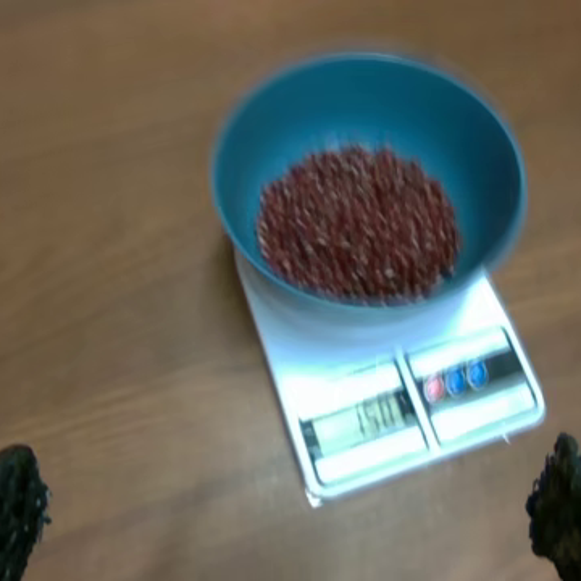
Looking down the gripper's axis, the fingertips are behind the white scale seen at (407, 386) by 7in.
In the left-right direction, the bowl seen at (372, 99) is displaced from the claw by 2in right.
Along where the gripper points, the separation between its tips and the bowl seen at (372, 99) is 11in.
